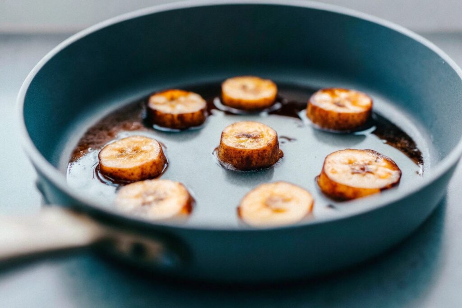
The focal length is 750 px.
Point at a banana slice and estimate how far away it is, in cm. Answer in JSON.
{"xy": [357, 173], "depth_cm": 30.7}
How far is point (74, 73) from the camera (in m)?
0.355
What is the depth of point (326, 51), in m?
0.390
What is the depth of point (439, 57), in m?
0.335
